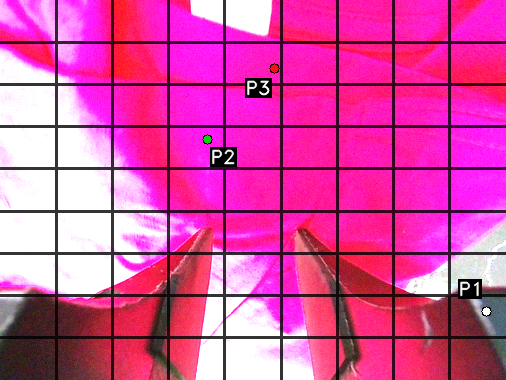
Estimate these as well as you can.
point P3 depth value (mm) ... 112
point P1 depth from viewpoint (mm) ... 32
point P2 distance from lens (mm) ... 129
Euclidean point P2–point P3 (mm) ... 40
